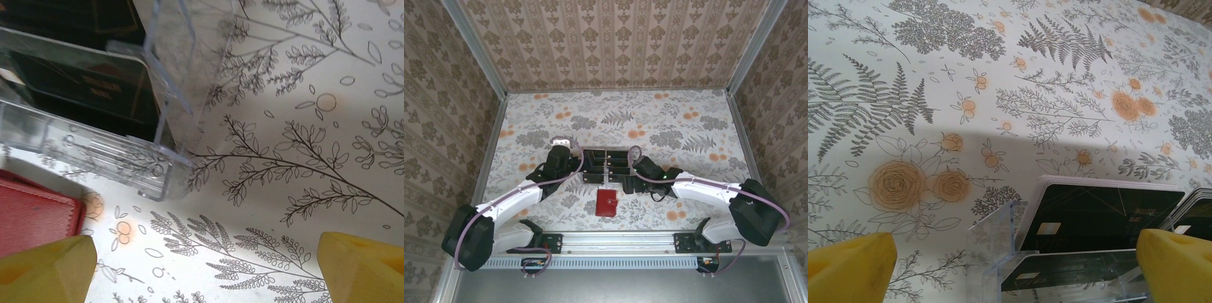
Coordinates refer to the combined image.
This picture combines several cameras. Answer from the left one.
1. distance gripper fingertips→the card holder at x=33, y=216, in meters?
Something like 0.114 meters.
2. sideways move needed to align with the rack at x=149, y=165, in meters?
Estimate: 0.032 meters to the left.
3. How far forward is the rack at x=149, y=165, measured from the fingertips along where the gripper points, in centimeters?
5.5 centimeters ahead.
